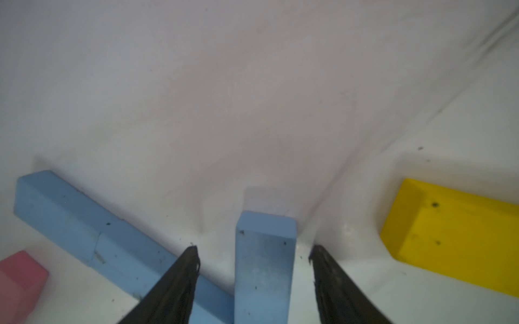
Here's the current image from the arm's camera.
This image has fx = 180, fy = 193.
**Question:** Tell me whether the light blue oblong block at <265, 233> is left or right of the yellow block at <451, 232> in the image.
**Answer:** Left.

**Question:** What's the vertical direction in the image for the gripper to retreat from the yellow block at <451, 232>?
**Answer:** Down.

